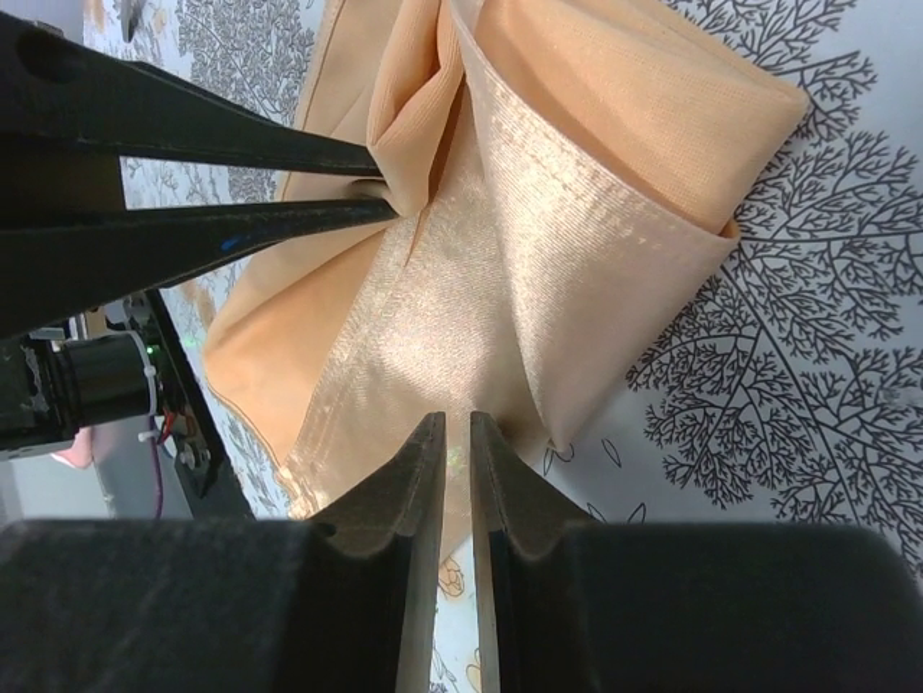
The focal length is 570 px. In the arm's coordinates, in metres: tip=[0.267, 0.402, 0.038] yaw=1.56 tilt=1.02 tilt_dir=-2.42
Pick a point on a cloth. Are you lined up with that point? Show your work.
Cloth: at (568, 147)
Going straight down, the gripper lands at: (510, 410)
Error right in the image ≈ 0.044 m
Error up in the image ≈ 0.063 m
Image right, in the arm's axes = (cos(yaw), sin(yaw)) = (cos(1.56), sin(1.56)) = (0.011, 1.000)
Image up, in the arm's axes = (-sin(yaw), cos(yaw)) = (-1.000, 0.011)
Move = error right × image right + error up × image up = 0.044 × (0.011, 1.000) + 0.063 × (-1.000, 0.011) = (-0.063, 0.045) m
Target = tip + move = (0.267, 0.402) + (-0.063, 0.045) = (0.204, 0.447) m
Length of the move = √((-0.063)² + 0.045²) = 0.077 m
Lined up (within 0.02 m)? 0.077 ≥ 0.02, so no
